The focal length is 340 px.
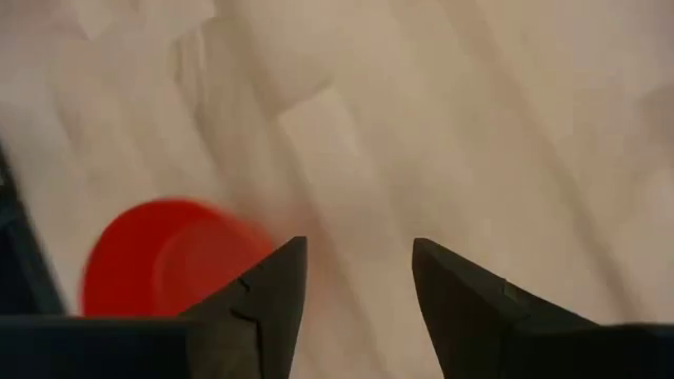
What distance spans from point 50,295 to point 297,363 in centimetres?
18.5

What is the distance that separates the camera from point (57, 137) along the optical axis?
0.239 m

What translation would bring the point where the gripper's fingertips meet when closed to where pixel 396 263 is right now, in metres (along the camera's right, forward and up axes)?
(0.026, 0.094, -0.024)

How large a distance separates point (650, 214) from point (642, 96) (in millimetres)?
62

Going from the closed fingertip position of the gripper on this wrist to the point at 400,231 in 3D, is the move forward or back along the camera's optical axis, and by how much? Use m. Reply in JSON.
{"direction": "forward", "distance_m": 0.093}

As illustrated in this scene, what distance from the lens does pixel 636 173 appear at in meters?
0.180

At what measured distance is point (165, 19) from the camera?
8.67 inches

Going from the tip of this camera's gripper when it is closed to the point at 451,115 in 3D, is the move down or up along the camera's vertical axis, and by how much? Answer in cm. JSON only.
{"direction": "up", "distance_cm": 6.2}

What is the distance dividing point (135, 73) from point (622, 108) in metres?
0.291

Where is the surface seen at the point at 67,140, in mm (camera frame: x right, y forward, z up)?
(-187, 237, 36)

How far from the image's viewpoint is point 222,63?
0.706 ft

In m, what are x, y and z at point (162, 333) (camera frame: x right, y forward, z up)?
(-0.017, 0.034, -0.014)

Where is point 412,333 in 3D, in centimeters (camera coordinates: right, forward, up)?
(4.6, 20.4, -8.4)

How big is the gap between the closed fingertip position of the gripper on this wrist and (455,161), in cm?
10.9

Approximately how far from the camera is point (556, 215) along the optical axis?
187 mm

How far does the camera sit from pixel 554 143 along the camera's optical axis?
0.185 m

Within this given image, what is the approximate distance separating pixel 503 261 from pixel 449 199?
0.152ft

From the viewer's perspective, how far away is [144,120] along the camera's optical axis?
22.6cm

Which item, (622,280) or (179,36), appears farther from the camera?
(179,36)

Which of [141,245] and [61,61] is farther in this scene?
[61,61]

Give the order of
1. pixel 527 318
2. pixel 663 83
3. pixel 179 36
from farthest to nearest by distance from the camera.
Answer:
1. pixel 179 36
2. pixel 663 83
3. pixel 527 318

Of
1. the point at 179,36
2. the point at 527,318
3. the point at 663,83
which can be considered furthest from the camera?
the point at 179,36

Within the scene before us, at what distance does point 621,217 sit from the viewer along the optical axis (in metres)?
0.182

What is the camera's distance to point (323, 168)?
0.208 meters

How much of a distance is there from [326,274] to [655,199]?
0.183 m

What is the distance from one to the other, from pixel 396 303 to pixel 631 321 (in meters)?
0.125
